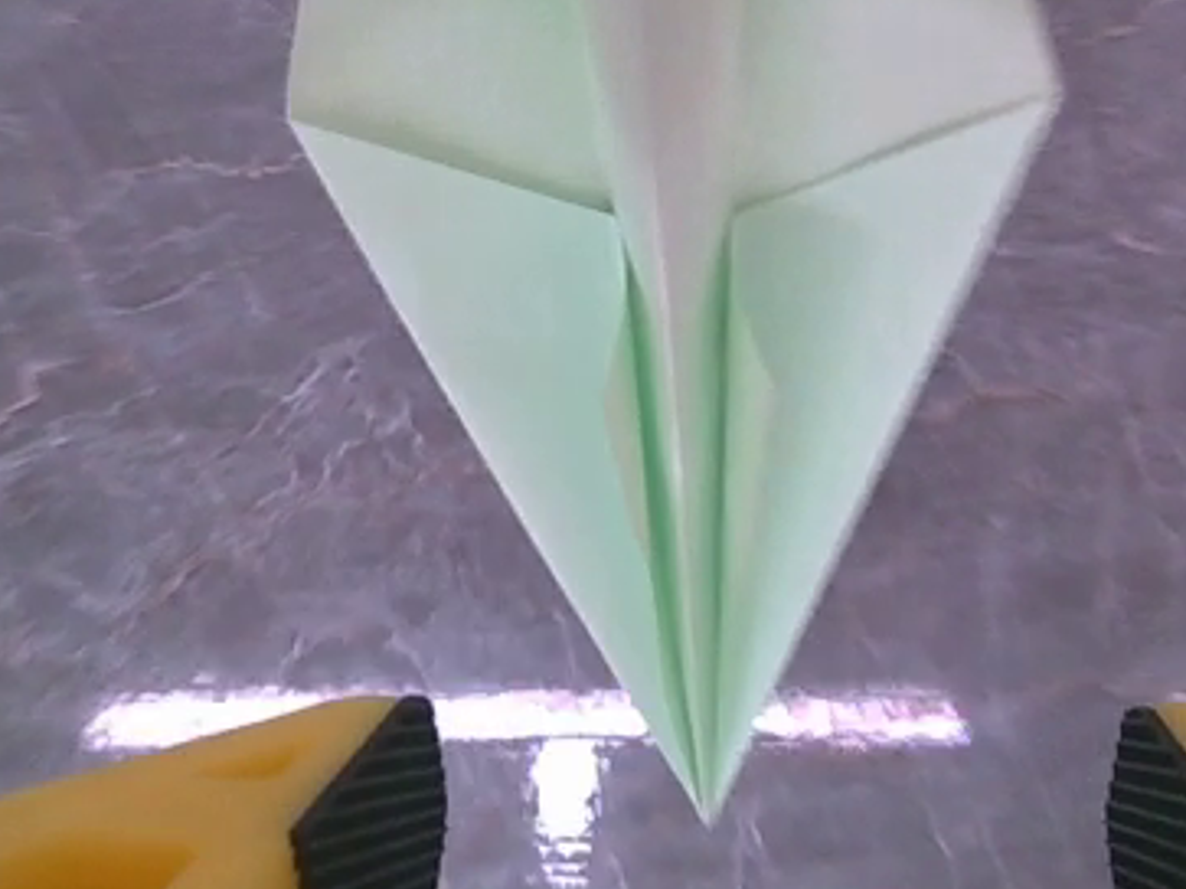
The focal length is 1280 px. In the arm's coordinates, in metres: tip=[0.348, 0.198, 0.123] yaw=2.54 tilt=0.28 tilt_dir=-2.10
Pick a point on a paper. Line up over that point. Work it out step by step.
Paper: pixel (677, 86)
Where the gripper would land: (790, 406)
Offset right in the image ≈ -0.015 m
Offset up in the image ≈ 0.047 m
Image right, in the arm's axes = (cos(yaw), sin(yaw)) = (cos(2.54), sin(2.54)) = (-0.824, 0.566)
Image up, in the arm's axes = (-sin(yaw), cos(yaw)) = (-0.566, -0.824)
Move = offset right * image right + offset up * image up = -0.015 * (-0.824, 0.566) + 0.047 * (-0.566, -0.824) = (-0.014, -0.047) m
New position = tip + move = (0.348, 0.198) + (-0.014, -0.047) = (0.334, 0.151) m
Distance to move = sqrt((-0.014)^2 + (-0.047)^2) = 0.049 m
Lined up before the move (within 0.02 m)? 0.049 >= 0.02, so no
